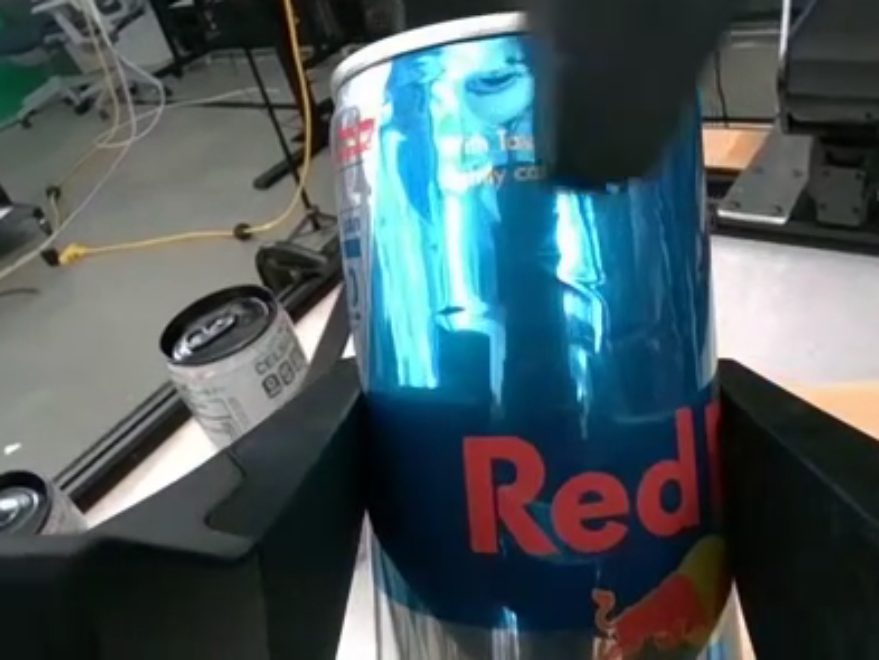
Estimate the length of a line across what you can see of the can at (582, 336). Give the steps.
Physical size ≈ 4.5 cm
Edges: (355, 351), (712, 328)
Size in pixels = √((712 − 355)² + (351 − 328)²) = 358 px
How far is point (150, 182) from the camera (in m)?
3.456
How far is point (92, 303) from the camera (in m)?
2.605
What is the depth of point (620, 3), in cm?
7.3
